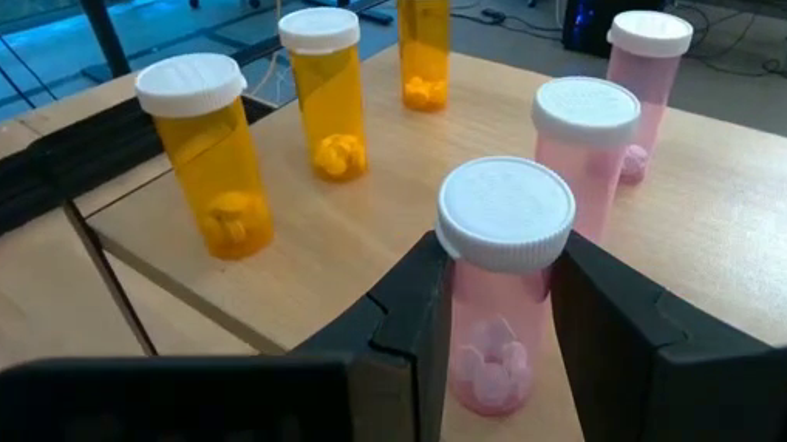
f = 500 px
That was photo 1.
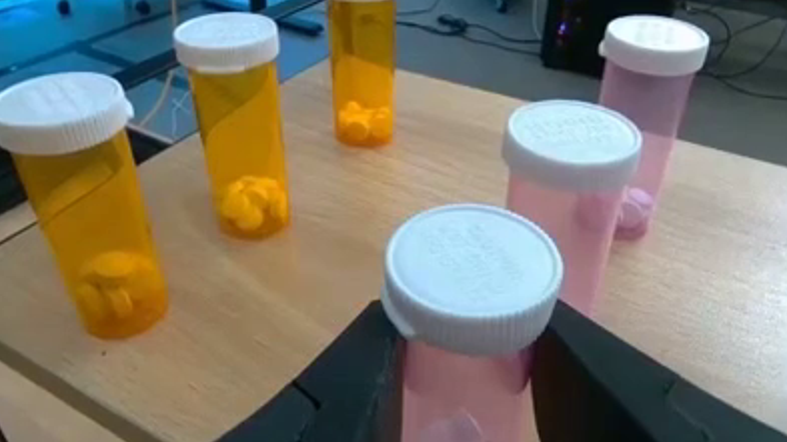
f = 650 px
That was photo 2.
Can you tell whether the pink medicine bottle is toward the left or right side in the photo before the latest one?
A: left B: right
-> B: right
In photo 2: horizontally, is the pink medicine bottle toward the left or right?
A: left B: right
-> B: right
